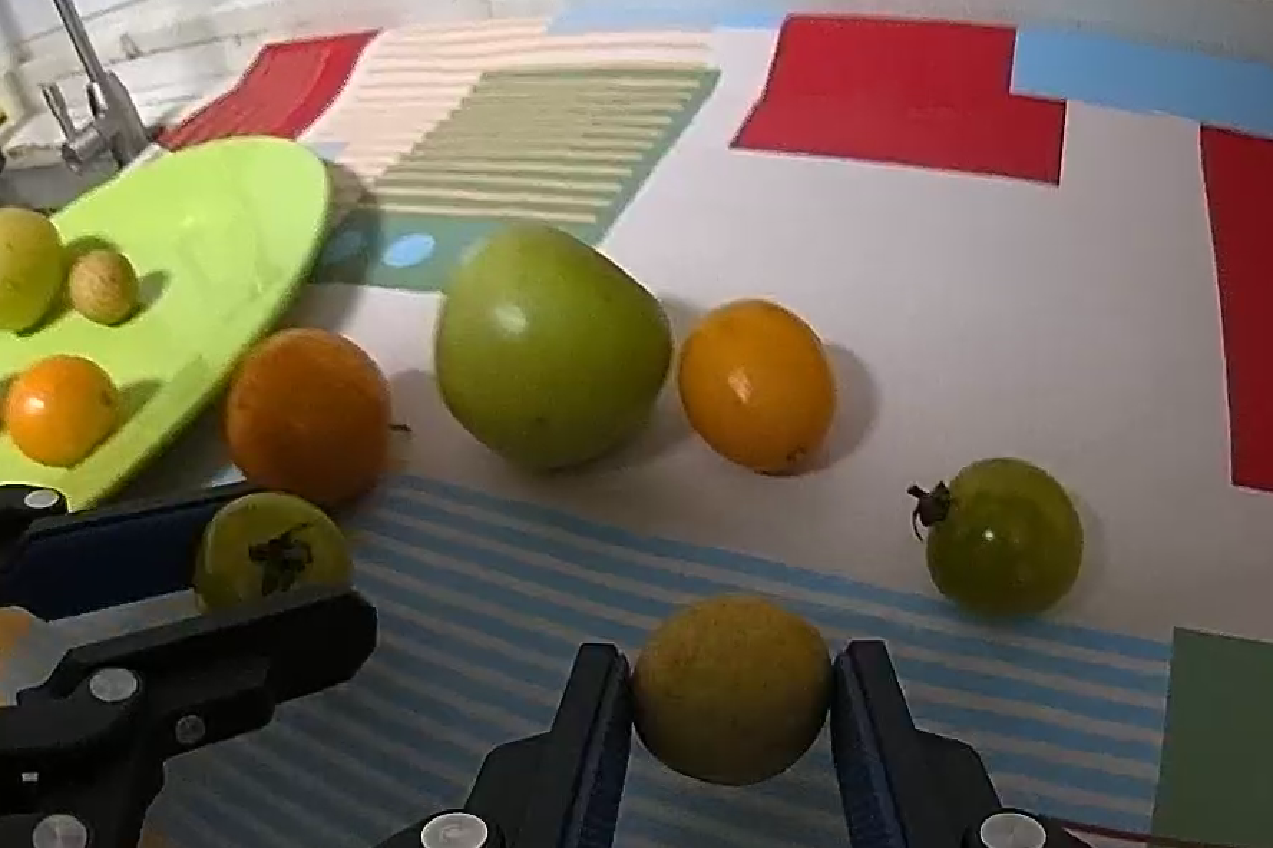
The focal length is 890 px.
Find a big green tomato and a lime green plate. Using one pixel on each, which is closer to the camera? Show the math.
Big green tomato: at (554, 345), depth ≈ 16.4 cm
Lime green plate: at (218, 229), depth ≈ 28.3 cm
Comparison: 16.4 < 28.3
Answer: big green tomato
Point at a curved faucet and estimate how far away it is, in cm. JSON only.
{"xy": [115, 126], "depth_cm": 38.3}
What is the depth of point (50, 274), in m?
0.263
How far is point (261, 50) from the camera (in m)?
0.400
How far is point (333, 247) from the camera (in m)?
0.273
